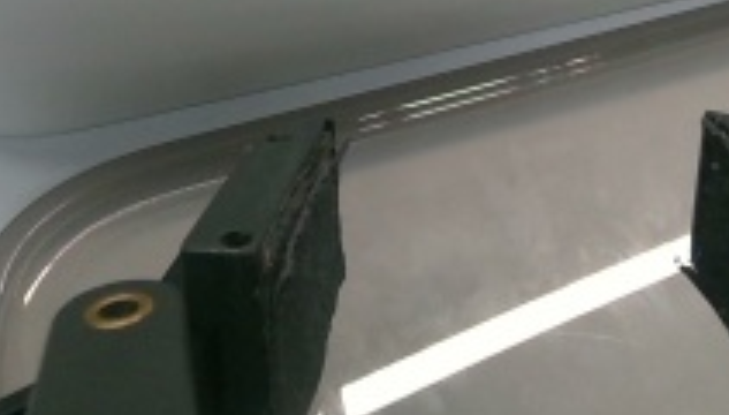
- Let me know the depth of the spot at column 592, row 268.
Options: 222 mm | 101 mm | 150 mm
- 150 mm
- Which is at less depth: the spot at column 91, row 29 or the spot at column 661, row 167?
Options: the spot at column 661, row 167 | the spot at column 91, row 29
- the spot at column 91, row 29
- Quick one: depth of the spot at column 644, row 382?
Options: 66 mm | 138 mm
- 138 mm
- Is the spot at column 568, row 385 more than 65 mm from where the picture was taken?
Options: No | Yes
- Yes
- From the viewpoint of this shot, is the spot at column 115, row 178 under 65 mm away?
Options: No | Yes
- No
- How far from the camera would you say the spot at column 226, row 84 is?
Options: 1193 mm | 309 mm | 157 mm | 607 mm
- 157 mm
